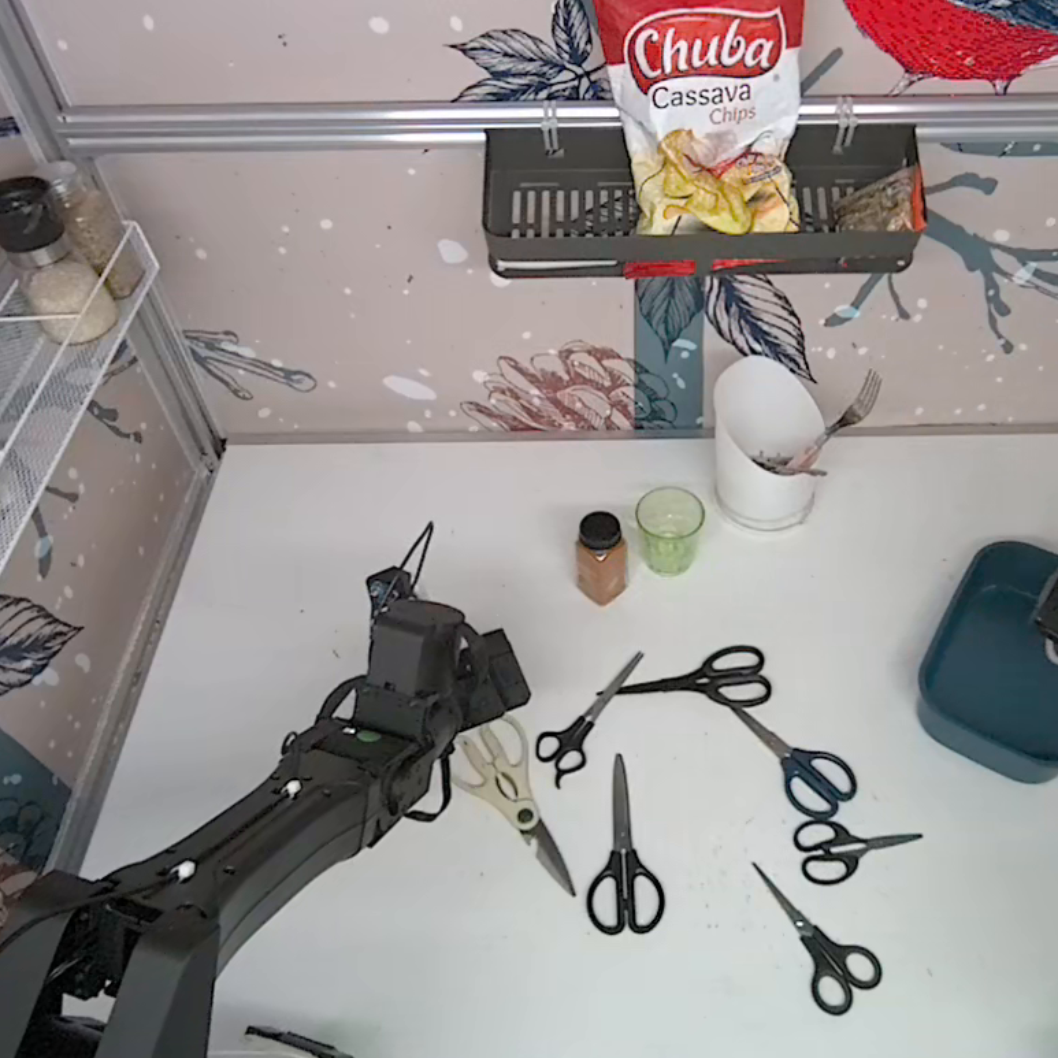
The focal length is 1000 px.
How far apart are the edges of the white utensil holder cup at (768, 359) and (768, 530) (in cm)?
19.0
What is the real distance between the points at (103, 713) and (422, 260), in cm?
59.0
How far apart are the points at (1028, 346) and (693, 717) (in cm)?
62.4
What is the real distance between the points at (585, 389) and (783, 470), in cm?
28.9
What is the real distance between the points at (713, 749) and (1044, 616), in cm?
33.4
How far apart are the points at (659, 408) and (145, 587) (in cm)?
64.5
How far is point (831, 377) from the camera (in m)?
1.222
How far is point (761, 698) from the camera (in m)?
0.991
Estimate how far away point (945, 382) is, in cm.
122.1
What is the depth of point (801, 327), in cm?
118.8
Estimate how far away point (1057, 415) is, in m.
1.261
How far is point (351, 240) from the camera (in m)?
1.085
